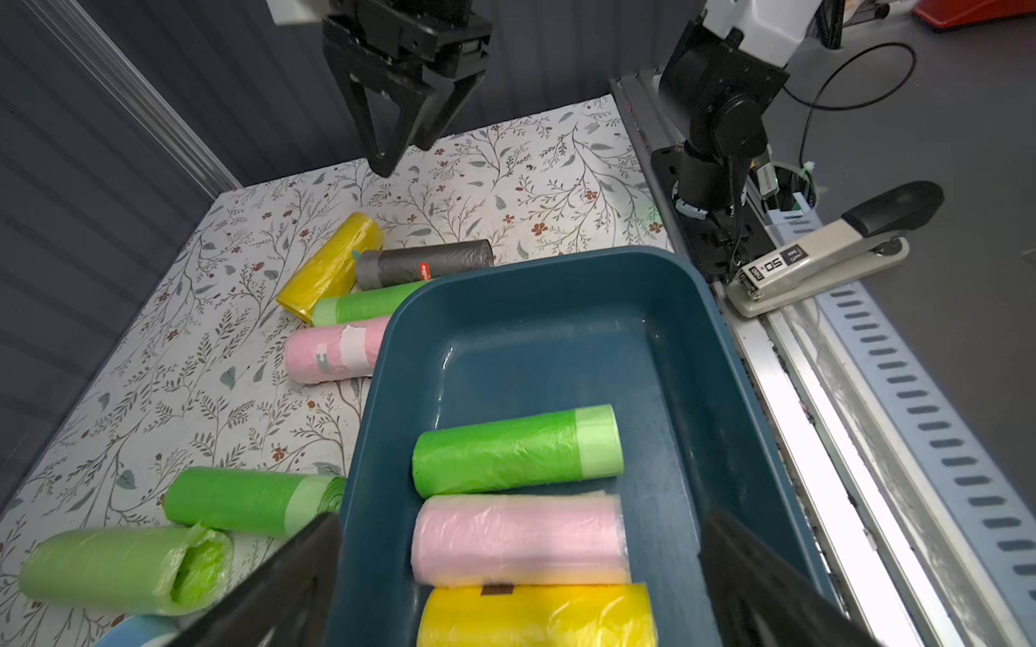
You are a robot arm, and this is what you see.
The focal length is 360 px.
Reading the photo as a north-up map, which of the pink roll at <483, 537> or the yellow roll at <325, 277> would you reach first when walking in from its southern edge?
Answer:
The pink roll.
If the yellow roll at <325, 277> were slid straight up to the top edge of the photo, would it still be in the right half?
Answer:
No.
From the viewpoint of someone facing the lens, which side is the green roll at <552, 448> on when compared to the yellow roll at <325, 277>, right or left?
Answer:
Left.
